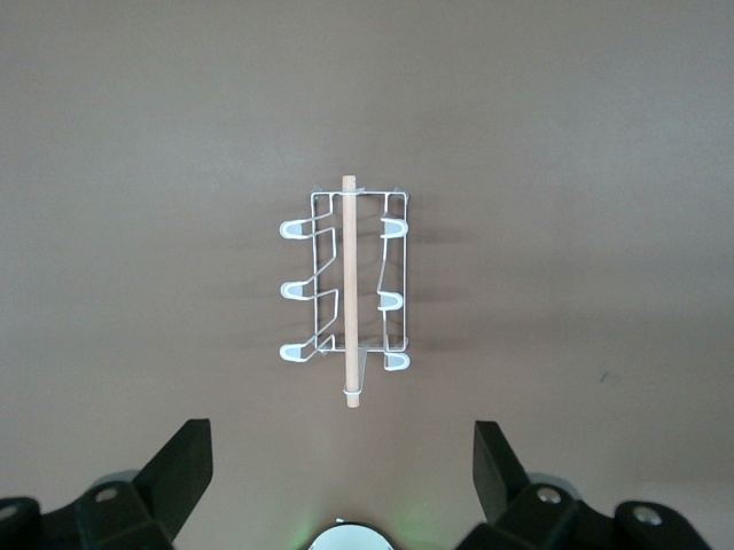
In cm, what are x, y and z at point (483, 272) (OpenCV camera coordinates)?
(16.1, -1.1, 63.5)

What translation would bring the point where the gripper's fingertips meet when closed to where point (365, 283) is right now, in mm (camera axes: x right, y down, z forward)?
(3, -57, 479)

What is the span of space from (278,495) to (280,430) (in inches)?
4.53

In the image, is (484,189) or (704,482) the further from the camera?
(704,482)

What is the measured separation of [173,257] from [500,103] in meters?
0.509

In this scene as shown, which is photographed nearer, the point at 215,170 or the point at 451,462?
the point at 215,170

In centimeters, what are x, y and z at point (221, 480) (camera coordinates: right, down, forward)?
(-24.0, 32.4, 71.2)

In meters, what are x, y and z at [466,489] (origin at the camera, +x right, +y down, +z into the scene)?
(0.151, 0.331, 0.697)

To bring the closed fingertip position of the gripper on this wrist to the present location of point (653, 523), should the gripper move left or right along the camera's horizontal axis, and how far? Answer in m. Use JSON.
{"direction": "right", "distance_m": 0.070}

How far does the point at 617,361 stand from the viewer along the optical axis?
65.0 centimetres

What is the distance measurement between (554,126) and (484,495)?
1.890 ft

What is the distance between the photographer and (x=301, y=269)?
64.6cm

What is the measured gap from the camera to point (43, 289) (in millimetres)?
667

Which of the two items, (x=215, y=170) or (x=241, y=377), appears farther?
(x=241, y=377)

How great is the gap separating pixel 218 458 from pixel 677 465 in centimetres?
71.3

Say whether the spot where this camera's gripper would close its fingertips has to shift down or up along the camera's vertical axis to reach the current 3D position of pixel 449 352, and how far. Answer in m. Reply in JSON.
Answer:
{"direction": "down", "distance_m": 0.045}

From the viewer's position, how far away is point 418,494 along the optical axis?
70.1 centimetres

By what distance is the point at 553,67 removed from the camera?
22.95 inches

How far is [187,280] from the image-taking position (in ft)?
2.150

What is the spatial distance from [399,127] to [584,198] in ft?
0.895

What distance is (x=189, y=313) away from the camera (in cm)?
66.4

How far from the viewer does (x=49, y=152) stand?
630 mm

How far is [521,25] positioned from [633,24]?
144 millimetres

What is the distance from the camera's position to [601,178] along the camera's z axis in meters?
0.605

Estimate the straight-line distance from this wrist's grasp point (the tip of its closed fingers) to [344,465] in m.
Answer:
0.583
